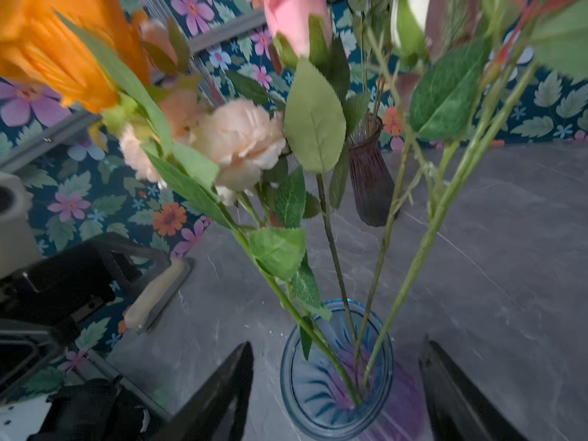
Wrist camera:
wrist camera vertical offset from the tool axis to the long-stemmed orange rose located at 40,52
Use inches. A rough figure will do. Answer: 4 inches up
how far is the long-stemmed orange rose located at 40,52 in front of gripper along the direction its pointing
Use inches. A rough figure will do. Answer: about 3 inches
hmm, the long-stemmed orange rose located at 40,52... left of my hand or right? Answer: left
